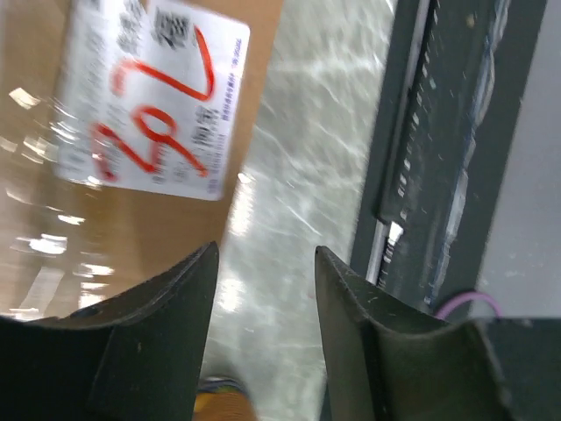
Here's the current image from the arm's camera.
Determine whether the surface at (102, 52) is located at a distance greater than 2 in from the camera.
Yes.
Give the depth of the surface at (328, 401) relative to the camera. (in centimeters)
Around 33.1 cm.
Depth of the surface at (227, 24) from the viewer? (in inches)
Around 5.5 in.
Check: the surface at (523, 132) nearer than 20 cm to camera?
No.
